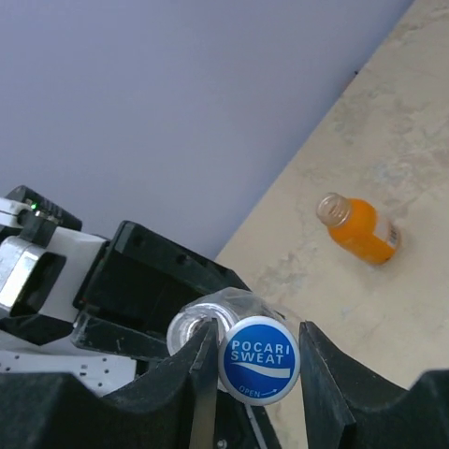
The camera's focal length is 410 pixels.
Relative to the blue cap at pixel (258, 350), is the orange bottle farther from or closer to the camera?
(A) farther (B) closer
A
Is the orange bottle narrow enough to fit in a gripper that opens to 0.98 in?
(A) No (B) Yes
A
If the orange bottle stays put, which way does the blue cap at pixel (258, 350) go to reach it, right or left?
(A) left (B) right
B
